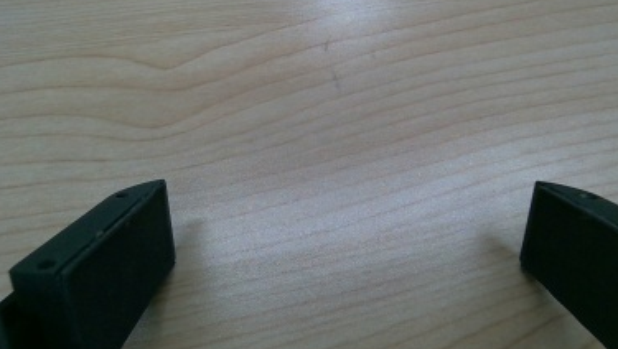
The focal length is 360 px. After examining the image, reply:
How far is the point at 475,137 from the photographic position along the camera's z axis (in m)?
0.113

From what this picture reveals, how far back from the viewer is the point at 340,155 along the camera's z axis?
111 mm

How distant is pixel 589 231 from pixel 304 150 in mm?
73

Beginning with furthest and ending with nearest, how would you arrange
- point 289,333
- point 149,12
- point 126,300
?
point 149,12 → point 289,333 → point 126,300

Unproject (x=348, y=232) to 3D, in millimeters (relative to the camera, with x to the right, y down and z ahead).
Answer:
(11, 16, 100)

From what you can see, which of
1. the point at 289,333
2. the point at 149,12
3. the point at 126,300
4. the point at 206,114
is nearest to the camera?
the point at 126,300

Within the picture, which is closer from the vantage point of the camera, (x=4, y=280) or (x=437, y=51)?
(x=4, y=280)

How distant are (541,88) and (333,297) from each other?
0.100 m

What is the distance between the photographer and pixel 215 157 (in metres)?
0.111

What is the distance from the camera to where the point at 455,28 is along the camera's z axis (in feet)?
0.437

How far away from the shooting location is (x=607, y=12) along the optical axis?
0.136m

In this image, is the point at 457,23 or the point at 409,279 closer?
the point at 409,279

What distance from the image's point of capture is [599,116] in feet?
0.379

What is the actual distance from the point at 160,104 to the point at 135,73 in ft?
0.058

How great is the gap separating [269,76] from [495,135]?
0.077m

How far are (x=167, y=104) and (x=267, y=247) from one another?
6.0 cm

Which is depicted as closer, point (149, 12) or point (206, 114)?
point (206, 114)

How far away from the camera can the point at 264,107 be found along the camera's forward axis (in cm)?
11.9

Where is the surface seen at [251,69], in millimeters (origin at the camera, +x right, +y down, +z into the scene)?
(-20, -37, 126)

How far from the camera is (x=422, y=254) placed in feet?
0.319

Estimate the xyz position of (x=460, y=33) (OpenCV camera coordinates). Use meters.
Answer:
(0.057, -0.053, 0.132)

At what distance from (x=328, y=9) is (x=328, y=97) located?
0.043 metres

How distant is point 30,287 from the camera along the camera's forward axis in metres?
0.053
